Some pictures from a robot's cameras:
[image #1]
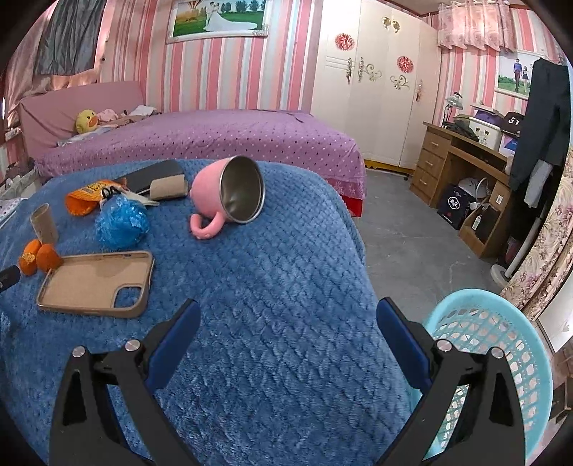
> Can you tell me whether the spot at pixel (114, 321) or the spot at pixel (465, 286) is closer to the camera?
the spot at pixel (114, 321)
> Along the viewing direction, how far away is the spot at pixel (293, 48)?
2.01 metres
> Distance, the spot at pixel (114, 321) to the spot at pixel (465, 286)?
1.38 metres
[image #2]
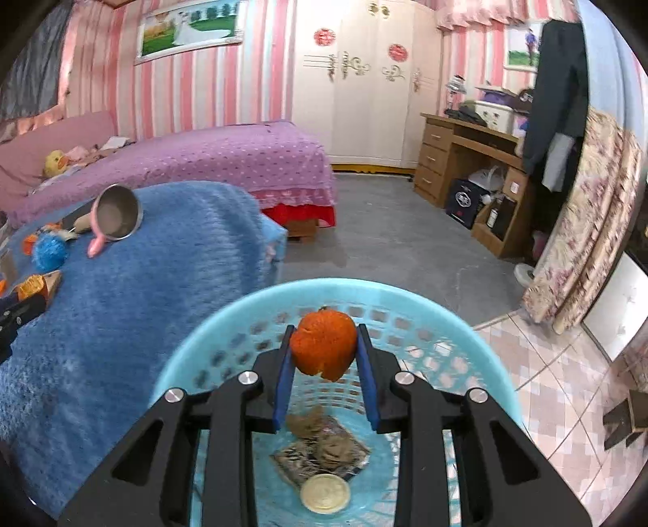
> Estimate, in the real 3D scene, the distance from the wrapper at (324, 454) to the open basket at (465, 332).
0.23 metres
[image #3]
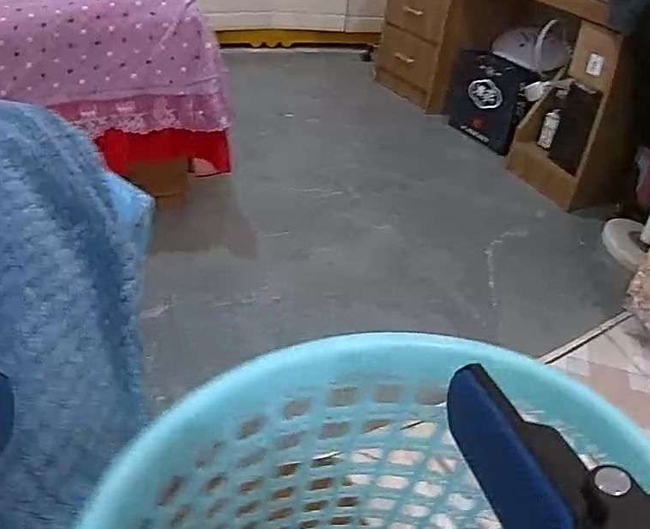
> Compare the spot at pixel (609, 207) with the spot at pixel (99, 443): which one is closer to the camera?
the spot at pixel (99, 443)
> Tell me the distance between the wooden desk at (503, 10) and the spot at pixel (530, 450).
2.05 metres
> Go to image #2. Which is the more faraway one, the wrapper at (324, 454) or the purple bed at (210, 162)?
the purple bed
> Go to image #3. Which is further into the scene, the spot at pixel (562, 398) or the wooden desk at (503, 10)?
the wooden desk at (503, 10)
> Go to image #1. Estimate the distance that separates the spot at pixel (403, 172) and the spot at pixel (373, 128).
0.70 metres
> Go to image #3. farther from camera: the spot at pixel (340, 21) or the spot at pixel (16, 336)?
the spot at pixel (340, 21)
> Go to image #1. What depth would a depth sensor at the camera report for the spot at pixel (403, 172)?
2.42 metres
